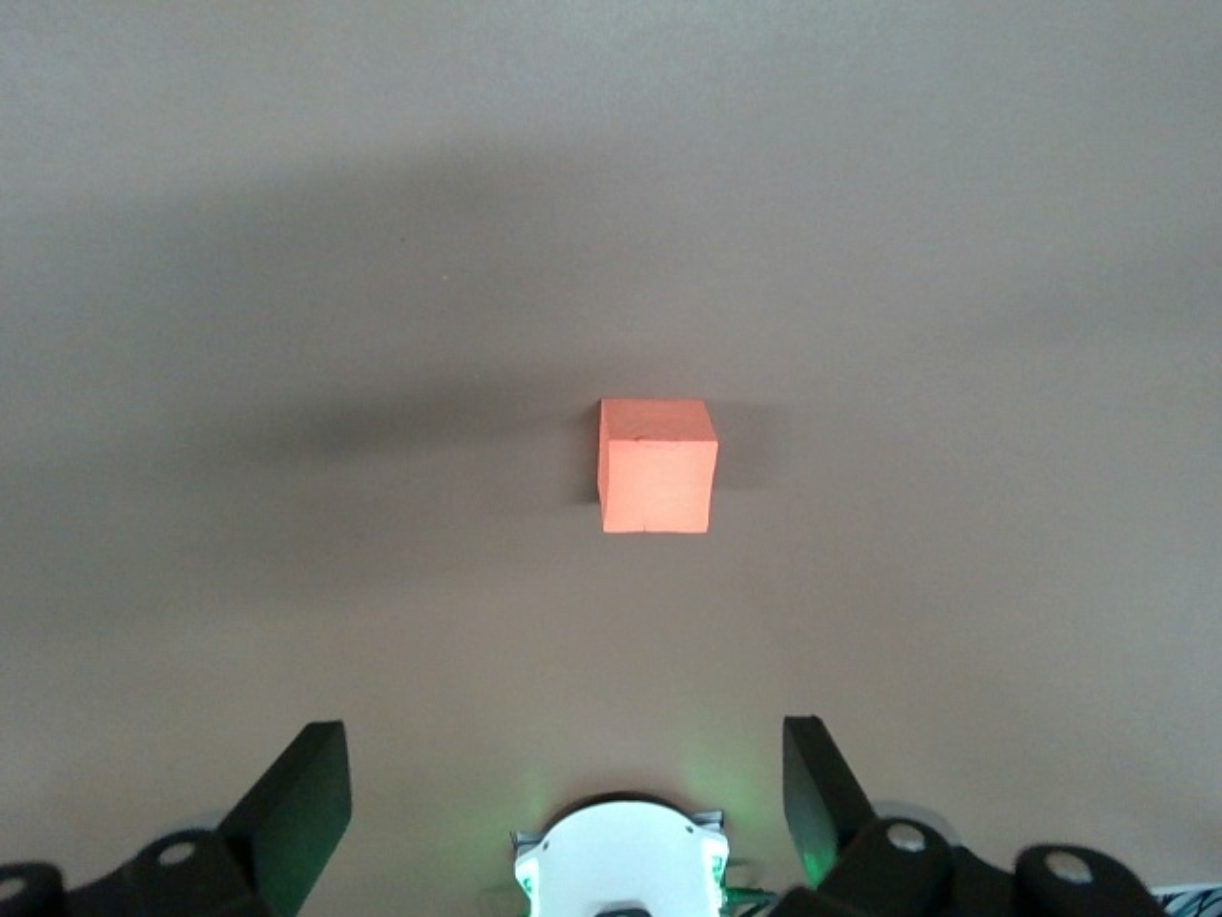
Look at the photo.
**Question:** Would a 10 centimetres slot accommodate the small matte orange foam cube widthwise?
**Answer:** Yep

**Question:** What's the depth of the small matte orange foam cube in this frame, in centimetres? Write numbers in words.
**Answer:** Forty centimetres

